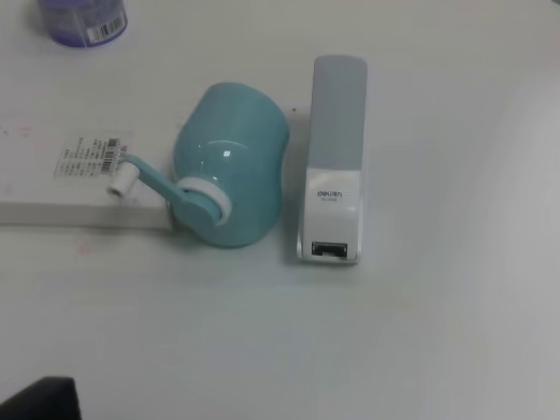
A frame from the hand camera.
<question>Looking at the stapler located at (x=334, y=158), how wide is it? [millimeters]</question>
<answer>It's about 35 mm across.</answer>
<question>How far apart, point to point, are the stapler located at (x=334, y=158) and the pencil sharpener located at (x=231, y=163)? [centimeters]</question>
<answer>I get 6.5 cm.</answer>
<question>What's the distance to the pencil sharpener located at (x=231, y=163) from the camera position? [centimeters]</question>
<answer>The pencil sharpener located at (x=231, y=163) sits about 38.7 cm away.</answer>
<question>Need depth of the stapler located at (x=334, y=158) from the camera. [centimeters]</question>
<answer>About 40.8 cm.</answer>
